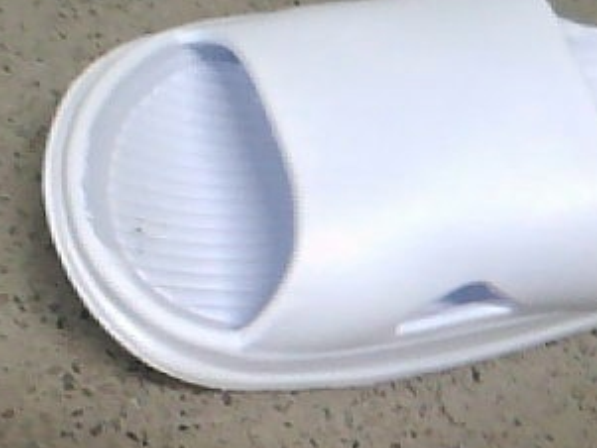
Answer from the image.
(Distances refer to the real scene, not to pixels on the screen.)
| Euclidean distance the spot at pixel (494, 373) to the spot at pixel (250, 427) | 7.0 centimeters |
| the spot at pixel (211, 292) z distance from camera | 20.7 centimeters |
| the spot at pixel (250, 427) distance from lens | 22.7 centimeters |
